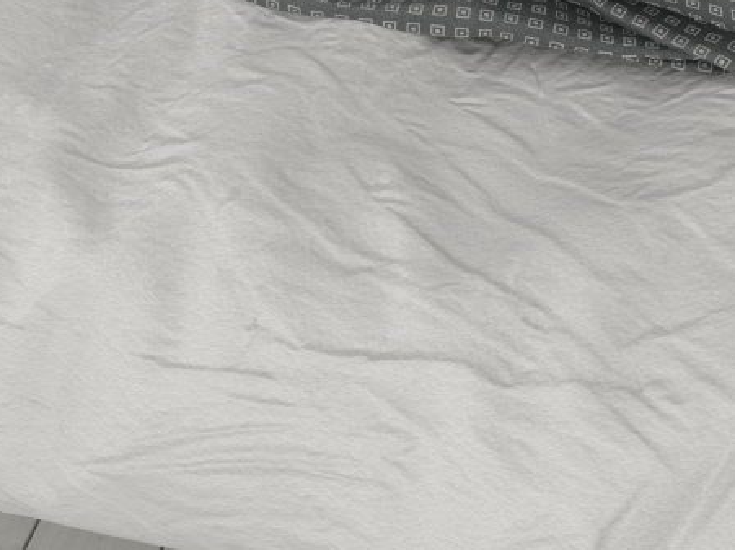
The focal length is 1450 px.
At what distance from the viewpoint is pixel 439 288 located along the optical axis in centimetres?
114

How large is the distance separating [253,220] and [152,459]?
210 millimetres

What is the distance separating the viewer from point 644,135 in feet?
4.12

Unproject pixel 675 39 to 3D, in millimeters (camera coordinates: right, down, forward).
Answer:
(276, -210, 1294)

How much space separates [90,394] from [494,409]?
33cm

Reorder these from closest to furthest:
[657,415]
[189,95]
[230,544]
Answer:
[657,415]
[230,544]
[189,95]

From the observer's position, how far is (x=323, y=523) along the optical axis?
113 cm

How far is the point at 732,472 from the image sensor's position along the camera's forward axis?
3.57ft

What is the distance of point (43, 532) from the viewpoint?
5.19ft

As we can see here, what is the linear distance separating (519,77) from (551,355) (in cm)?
32

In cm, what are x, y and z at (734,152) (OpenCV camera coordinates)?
(31, -10, 121)

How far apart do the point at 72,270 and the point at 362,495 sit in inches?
11.7

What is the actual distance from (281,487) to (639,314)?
0.31 meters

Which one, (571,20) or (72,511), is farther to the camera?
(571,20)

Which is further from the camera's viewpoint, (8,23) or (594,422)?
(8,23)

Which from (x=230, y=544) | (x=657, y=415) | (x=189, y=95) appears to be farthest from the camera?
(x=189, y=95)

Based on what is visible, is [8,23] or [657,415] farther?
[8,23]

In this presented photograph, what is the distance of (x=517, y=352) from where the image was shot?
112 cm

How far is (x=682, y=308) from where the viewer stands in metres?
1.13

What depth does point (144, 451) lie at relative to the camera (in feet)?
3.81

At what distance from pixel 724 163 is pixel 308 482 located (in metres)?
0.43

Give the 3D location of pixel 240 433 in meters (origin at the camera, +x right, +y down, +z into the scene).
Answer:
(-0.10, 0.13, 1.13)

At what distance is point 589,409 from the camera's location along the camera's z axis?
3.58 ft
